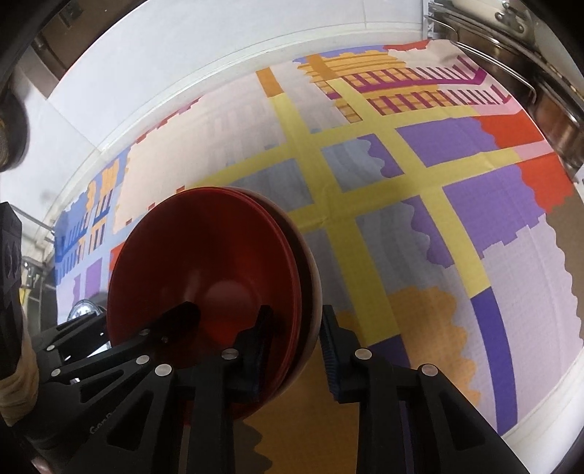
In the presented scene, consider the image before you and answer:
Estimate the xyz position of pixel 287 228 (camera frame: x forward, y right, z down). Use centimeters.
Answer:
(9.7, -0.4, -1.0)

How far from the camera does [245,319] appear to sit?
140 millimetres

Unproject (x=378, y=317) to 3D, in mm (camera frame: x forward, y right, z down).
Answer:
(144, 57, 46)

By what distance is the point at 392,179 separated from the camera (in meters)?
0.177

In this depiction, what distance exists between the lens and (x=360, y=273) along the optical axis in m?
0.157

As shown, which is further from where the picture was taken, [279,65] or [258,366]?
[279,65]

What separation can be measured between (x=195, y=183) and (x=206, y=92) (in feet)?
0.699

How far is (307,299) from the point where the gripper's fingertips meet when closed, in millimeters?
43

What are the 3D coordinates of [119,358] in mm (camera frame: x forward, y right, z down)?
(73, -84, 51)

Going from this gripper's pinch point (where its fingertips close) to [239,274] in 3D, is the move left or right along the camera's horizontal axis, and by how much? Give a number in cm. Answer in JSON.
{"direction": "left", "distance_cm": 3.8}

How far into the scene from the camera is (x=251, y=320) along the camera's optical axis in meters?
0.139

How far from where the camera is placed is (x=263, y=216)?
0.096 m

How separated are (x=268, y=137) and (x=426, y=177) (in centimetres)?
17.0

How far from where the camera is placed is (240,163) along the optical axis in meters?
0.225

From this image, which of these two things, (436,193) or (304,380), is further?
(436,193)

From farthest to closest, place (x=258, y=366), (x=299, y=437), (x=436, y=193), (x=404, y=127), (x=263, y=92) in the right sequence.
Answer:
1. (x=263, y=92)
2. (x=404, y=127)
3. (x=436, y=193)
4. (x=299, y=437)
5. (x=258, y=366)

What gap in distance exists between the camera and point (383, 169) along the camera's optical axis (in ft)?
0.598

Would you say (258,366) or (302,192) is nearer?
(258,366)

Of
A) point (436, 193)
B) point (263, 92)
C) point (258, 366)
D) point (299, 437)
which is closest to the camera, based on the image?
point (258, 366)

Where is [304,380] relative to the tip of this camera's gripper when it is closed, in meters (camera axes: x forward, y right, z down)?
(0.010, 0.005, 0.054)

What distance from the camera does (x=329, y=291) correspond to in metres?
0.158

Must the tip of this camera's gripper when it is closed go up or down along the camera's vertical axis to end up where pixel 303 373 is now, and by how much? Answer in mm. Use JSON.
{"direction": "down", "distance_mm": 49}

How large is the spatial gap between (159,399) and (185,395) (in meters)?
0.014

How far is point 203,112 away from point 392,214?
12.49 inches

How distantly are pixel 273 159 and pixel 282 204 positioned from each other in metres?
0.058

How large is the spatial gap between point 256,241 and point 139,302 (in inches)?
3.65

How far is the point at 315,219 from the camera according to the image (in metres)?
0.181
